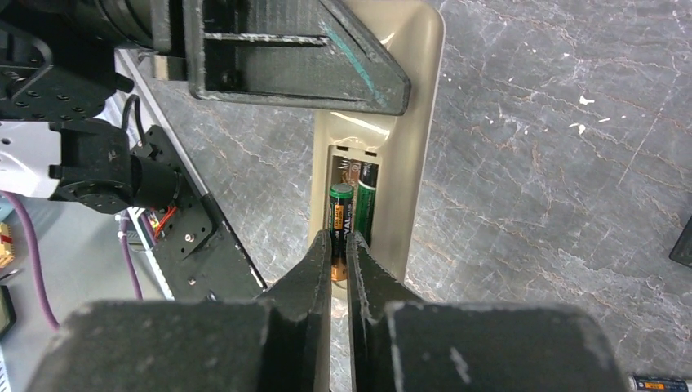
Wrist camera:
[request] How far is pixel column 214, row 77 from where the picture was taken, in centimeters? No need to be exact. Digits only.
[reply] 14
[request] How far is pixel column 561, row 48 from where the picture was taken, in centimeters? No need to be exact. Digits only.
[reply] 31
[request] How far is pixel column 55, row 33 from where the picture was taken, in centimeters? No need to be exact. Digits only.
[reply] 19
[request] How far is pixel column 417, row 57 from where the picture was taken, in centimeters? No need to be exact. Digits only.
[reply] 12
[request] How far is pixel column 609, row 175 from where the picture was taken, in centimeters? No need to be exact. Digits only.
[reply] 28
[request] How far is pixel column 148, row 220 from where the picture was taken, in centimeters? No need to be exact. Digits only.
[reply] 49
